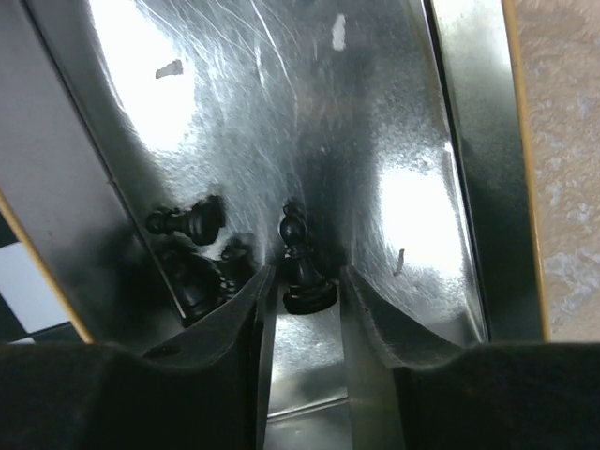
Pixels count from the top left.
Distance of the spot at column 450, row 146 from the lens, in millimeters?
135 millimeters or so.
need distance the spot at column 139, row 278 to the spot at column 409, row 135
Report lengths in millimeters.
About 103 millimeters apart.
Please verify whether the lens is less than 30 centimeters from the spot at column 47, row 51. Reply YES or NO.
YES
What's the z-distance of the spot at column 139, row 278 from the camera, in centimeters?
I'd say 13.9 centimeters.
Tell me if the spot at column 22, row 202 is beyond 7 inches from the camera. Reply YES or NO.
NO
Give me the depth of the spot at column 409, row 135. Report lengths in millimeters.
It's 135 millimeters away.
